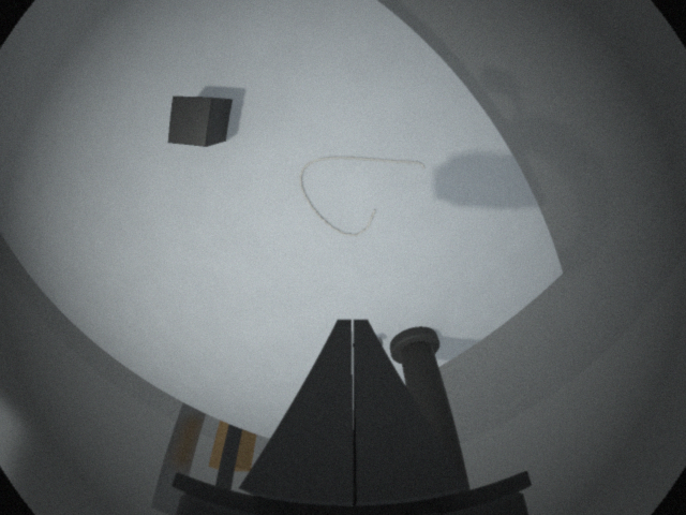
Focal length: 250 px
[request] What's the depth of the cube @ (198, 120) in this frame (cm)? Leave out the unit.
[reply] 18.4
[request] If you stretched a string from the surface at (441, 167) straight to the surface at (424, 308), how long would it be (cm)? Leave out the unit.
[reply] 21.6
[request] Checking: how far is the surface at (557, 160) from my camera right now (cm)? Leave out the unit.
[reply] 87.1
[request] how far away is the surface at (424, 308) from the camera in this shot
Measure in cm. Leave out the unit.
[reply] 37.4
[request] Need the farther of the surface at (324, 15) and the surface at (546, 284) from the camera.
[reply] surface at (546, 284)
